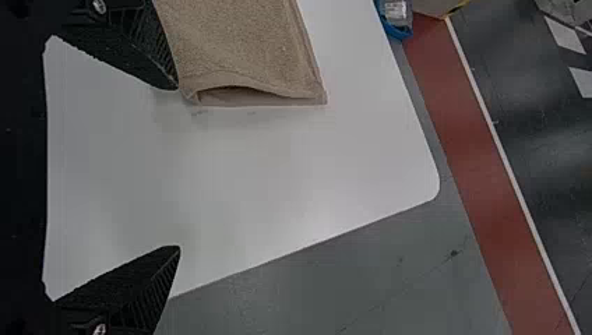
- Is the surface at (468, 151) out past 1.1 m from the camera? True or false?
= true
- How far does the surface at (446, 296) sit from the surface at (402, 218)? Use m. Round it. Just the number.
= 0.5
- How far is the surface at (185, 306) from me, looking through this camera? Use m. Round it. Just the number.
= 1.0
